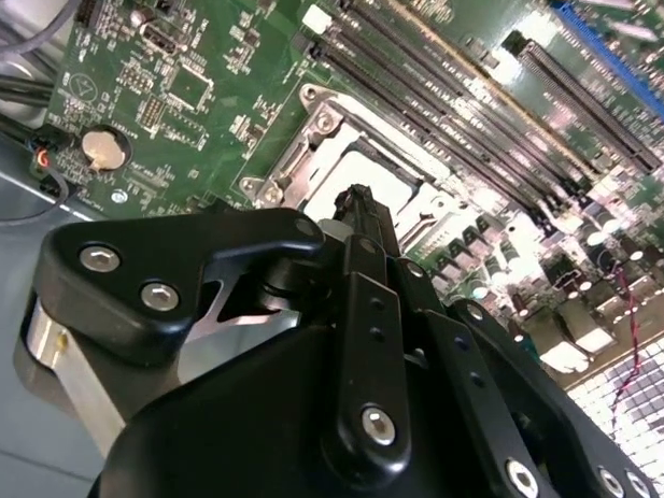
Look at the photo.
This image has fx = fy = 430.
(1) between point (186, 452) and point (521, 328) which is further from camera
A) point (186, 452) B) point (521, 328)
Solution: B
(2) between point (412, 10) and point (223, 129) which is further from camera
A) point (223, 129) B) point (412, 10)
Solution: A
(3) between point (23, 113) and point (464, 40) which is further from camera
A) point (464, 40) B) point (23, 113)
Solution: B
